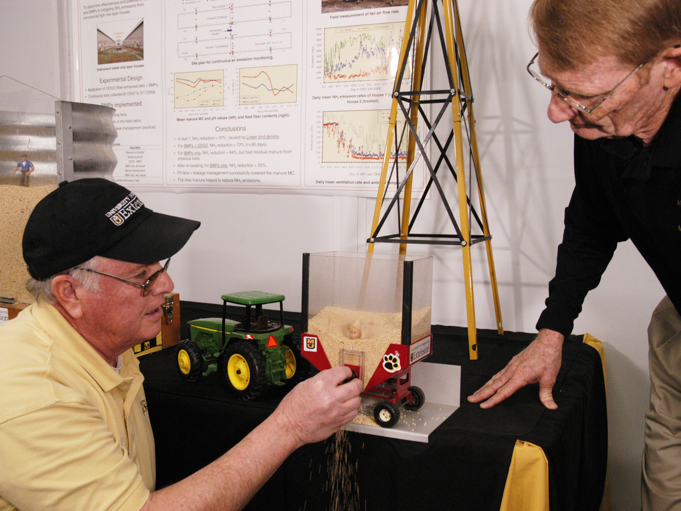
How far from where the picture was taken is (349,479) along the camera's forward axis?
1136 millimetres

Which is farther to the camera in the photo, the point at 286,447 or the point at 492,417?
the point at 492,417

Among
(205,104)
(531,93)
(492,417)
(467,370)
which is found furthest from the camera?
(205,104)

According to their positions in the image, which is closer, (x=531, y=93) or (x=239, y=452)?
(x=239, y=452)

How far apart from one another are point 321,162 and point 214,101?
2.04ft

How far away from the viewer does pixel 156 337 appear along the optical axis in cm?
166

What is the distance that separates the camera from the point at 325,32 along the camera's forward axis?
2096 mm

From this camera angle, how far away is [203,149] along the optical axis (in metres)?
2.37

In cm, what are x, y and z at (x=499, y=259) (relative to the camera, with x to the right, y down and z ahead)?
(62, 2, 197)

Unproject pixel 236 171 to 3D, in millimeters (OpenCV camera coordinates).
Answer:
(-470, -379, 2310)

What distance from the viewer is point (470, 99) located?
165cm

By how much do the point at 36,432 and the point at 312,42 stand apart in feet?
6.01

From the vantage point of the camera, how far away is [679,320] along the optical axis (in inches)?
48.3

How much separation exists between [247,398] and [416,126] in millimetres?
1077

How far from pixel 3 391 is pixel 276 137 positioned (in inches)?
65.4

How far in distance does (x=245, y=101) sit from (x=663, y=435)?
1945 millimetres

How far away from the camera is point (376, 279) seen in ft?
3.89

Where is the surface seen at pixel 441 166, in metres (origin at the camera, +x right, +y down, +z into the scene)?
(0.39, -0.34, 1.98)

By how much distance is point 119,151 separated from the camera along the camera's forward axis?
2535 mm

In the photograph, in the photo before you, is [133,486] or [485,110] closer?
[133,486]

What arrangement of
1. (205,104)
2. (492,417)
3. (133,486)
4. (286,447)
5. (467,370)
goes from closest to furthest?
(133,486), (286,447), (492,417), (467,370), (205,104)

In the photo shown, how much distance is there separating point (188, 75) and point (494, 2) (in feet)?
4.50

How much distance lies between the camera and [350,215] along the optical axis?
6.96 feet
